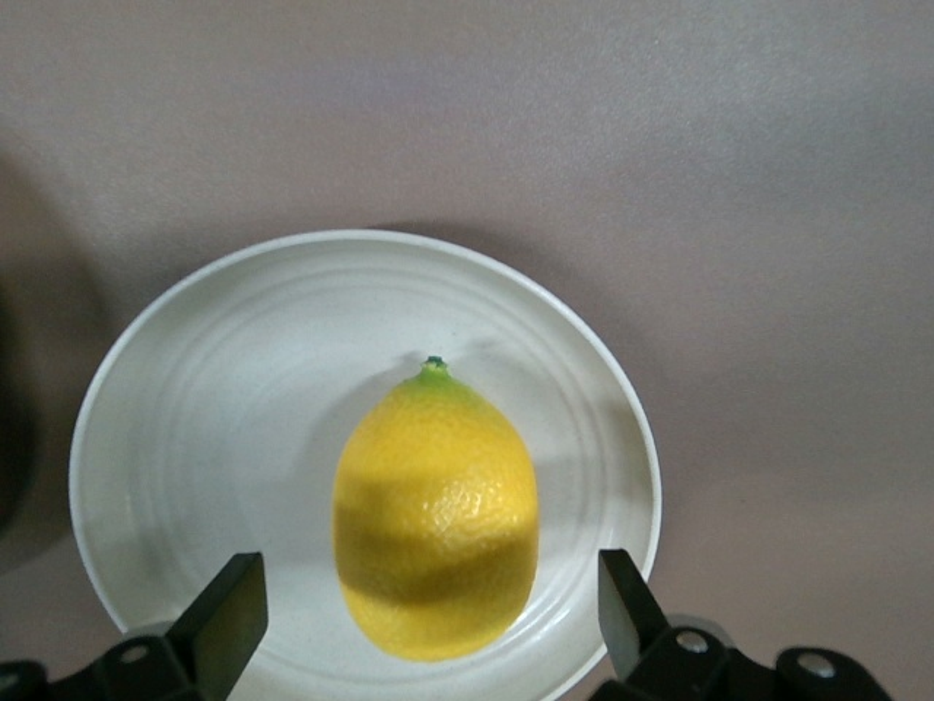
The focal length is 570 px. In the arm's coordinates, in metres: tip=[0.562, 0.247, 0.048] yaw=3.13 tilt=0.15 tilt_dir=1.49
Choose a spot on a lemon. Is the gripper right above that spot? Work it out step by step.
Lemon: at (435, 511)
Spot straight below the gripper: (433, 558)
Offset right in the picture ≈ 0.003 m
Offset up in the picture ≈ 0.020 m
Picture right, in the arm's axes = (cos(yaw), sin(yaw)) = (cos(3.13), sin(3.13)) = (-1.000, 0.012)
Picture up, in the arm's axes = (-sin(yaw), cos(yaw)) = (-0.012, -1.000)
Move = offset right × picture right + offset up × picture up = 0.003 × (-1.000, 0.012) + 0.020 × (-0.012, -1.000) = (-0.003, -0.020) m
Target = tip + move = (0.562, 0.247) + (-0.003, -0.020) = (0.559, 0.227) m
Length of the move = √((-0.003)² + (-0.020)²) = 0.02022 m
Lined up (within 0.02 m)? 0.02022 ≥ 0.02, so no
